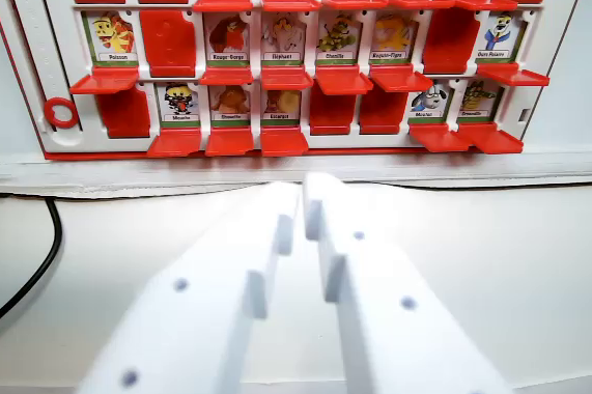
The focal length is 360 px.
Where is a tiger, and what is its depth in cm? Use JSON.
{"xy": [393, 38], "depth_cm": 21.1}
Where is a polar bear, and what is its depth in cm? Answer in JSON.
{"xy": [500, 36], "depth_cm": 21.5}
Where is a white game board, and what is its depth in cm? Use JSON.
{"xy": [22, 36], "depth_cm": 19.6}
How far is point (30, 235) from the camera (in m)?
0.240
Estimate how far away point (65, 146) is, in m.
0.230
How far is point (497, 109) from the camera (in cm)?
23.9
